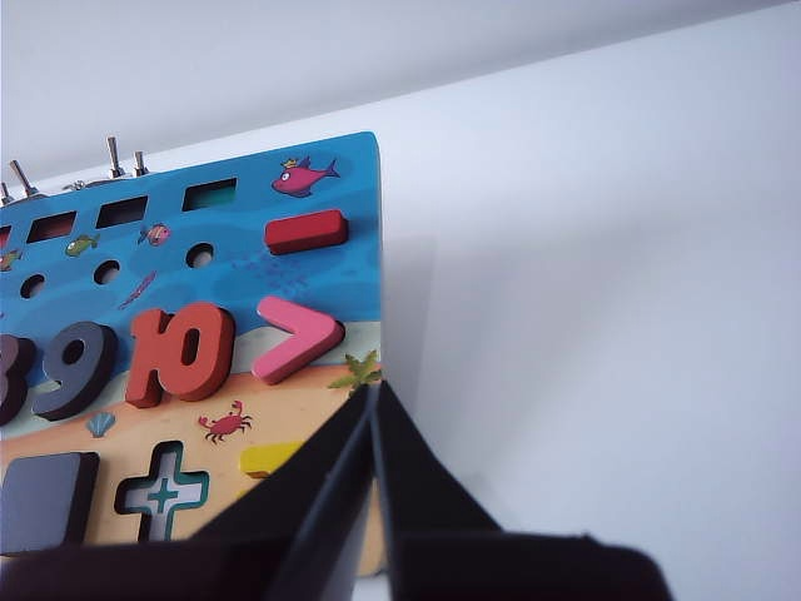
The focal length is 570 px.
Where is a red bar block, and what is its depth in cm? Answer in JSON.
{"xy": [316, 231], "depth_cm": 22.2}
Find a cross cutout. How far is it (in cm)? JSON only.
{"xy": [154, 495], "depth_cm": 19.9}
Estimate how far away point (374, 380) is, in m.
0.196
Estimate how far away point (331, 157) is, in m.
0.250
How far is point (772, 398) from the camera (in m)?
0.197
